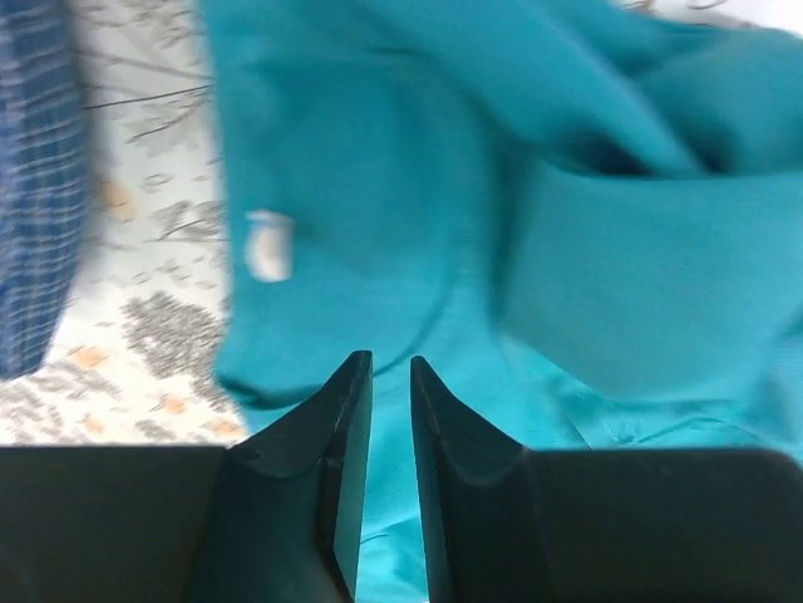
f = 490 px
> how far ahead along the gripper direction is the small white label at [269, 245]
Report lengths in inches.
1.8 inches
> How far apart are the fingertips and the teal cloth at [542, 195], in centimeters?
6.7 centimeters
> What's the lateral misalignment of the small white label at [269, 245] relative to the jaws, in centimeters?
Left 4.2 centimeters
